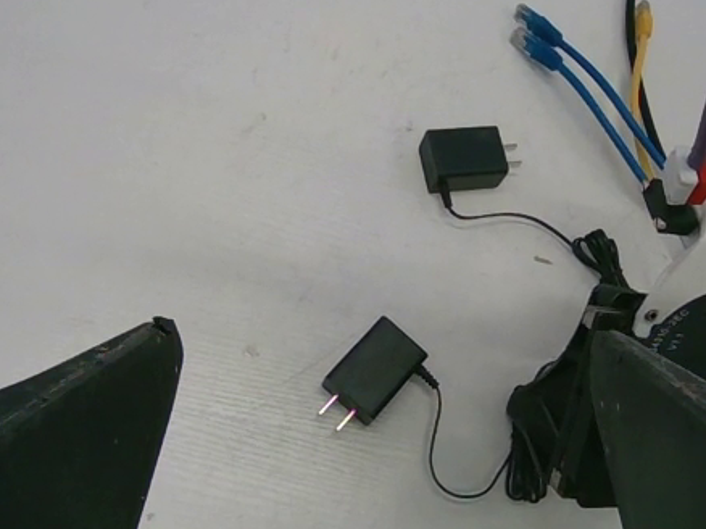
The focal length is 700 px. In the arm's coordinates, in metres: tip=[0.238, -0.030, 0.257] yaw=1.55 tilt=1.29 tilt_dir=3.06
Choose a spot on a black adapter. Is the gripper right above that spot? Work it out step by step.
Black adapter: at (463, 160)
Where the gripper would land: (290, 468)
Offset right in the image ≈ 0.092 m
Offset up in the image ≈ 0.189 m
Image right, in the arm's axes = (cos(yaw), sin(yaw)) = (cos(1.55), sin(1.55)) = (0.021, 1.000)
Image up, in the arm's axes = (-sin(yaw), cos(yaw)) = (-1.000, 0.021)
Move = offset right · image right + offset up · image up = 0.092 · (0.021, 1.000) + 0.189 · (-1.000, 0.021) = (-0.187, 0.096) m
New position = tip + move = (0.238, -0.030) + (-0.187, 0.096) = (0.051, 0.066) m
Length of the move = √((-0.187)² + 0.096²) = 0.210 m
Lined up (within 0.02 m)? 0.210 ≥ 0.02, so no
